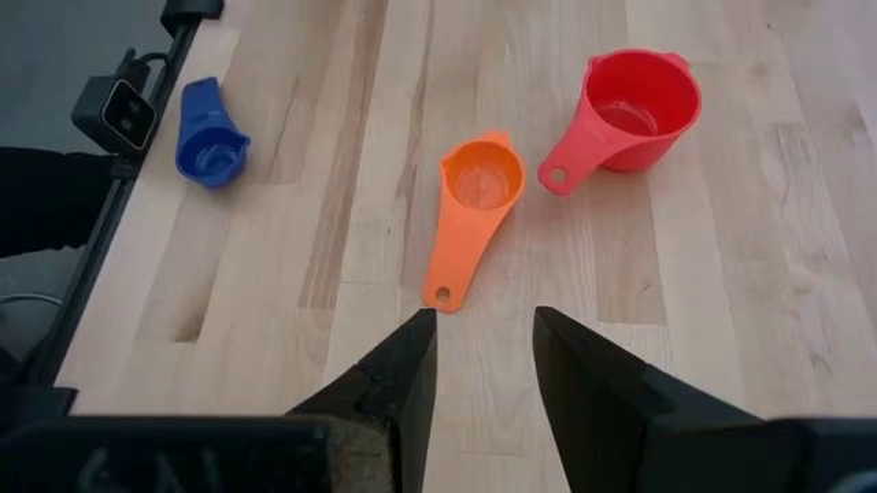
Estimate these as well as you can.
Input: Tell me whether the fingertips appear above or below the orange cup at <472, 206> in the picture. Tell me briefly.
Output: The fingertips appear below the orange cup at <472, 206> in the picture.
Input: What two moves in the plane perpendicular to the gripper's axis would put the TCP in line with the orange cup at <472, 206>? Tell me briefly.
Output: It's 13 millimetres to the right and 32 millimetres down.
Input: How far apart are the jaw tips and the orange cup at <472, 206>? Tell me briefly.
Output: Distance is 236 millimetres.
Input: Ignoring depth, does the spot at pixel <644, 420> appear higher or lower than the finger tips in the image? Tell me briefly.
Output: The spot at pixel <644, 420> is lower in the image.
